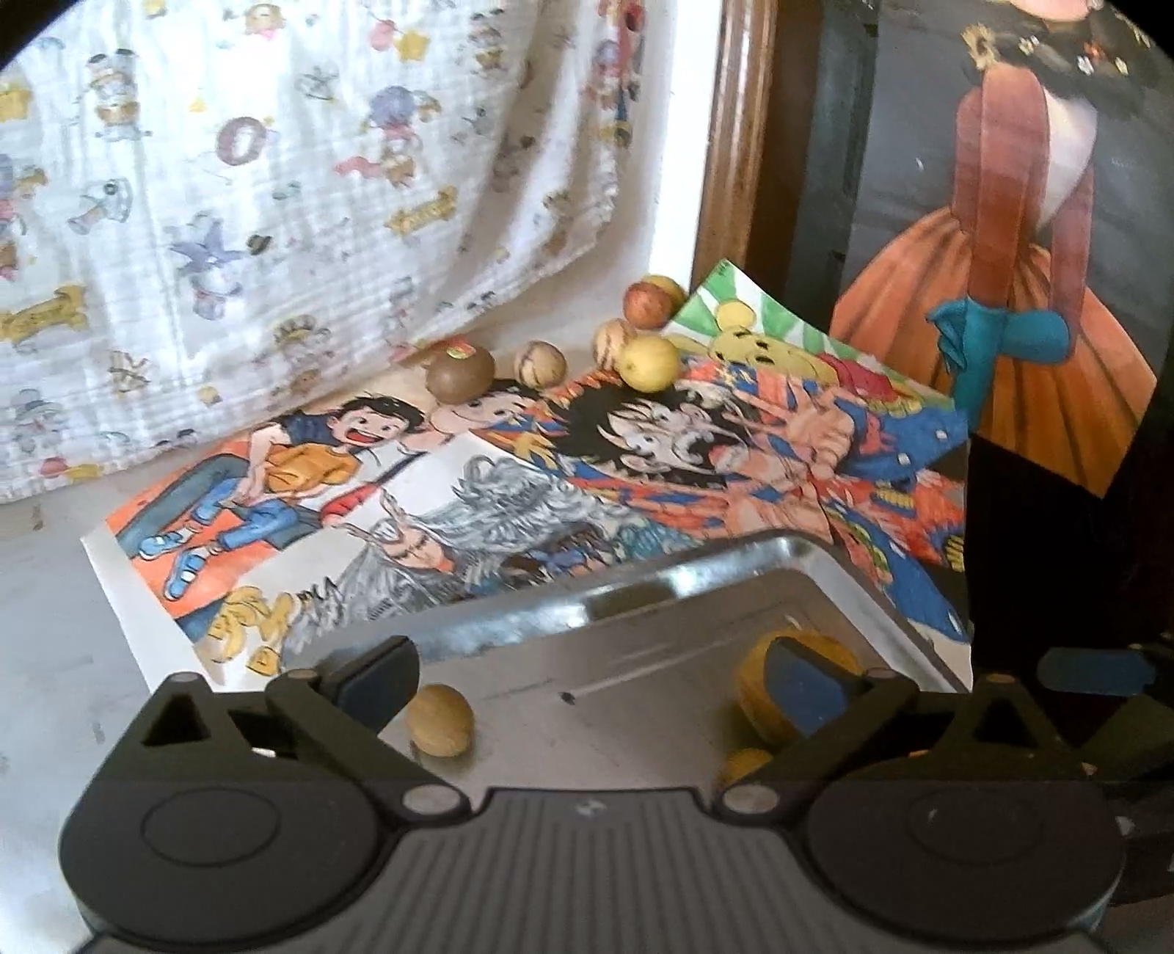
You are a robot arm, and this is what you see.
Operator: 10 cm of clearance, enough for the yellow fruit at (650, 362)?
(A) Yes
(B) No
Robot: (A) Yes
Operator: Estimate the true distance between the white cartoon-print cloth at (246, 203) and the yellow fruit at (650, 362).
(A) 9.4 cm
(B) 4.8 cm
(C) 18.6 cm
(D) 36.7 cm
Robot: (D) 36.7 cm
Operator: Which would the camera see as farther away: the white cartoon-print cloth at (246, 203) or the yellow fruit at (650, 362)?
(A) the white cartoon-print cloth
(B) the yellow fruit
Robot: (B) the yellow fruit
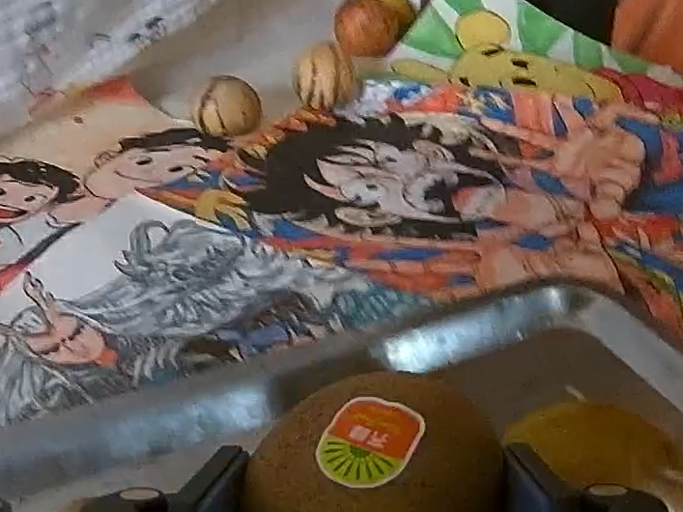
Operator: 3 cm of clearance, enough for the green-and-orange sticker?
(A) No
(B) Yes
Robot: (B) Yes
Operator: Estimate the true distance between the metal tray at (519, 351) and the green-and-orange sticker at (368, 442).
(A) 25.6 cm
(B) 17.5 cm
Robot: (B) 17.5 cm
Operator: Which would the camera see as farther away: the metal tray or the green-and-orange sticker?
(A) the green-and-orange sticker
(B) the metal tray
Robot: (B) the metal tray
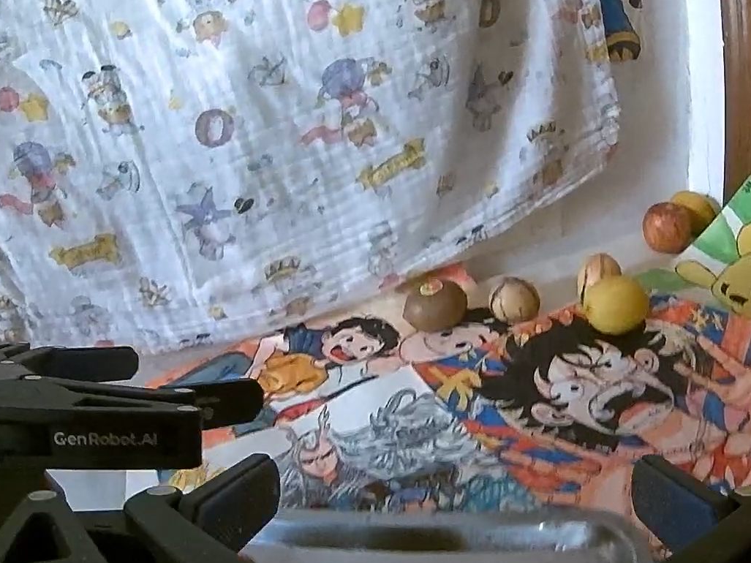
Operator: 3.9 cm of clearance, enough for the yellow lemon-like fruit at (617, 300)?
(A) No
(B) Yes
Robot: (A) No
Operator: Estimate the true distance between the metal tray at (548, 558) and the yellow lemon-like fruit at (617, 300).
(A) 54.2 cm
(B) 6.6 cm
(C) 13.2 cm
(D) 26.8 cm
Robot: (D) 26.8 cm
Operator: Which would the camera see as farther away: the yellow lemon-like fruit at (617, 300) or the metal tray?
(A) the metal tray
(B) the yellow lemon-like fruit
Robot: (B) the yellow lemon-like fruit
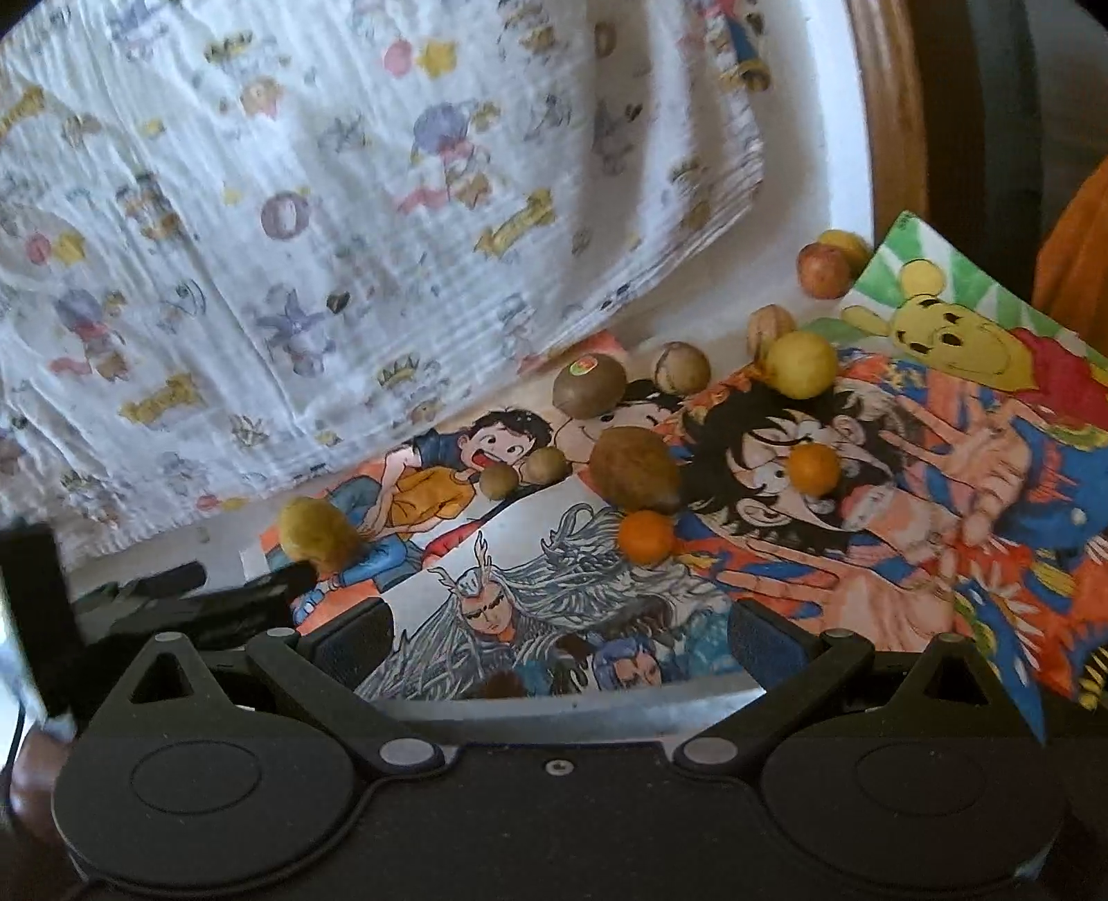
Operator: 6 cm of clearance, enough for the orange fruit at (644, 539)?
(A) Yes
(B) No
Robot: (A) Yes
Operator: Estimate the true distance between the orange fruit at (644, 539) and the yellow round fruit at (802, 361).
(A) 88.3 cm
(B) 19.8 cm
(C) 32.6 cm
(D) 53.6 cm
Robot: (B) 19.8 cm
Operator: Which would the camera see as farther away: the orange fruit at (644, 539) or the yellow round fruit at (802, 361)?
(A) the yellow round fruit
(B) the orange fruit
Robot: (A) the yellow round fruit
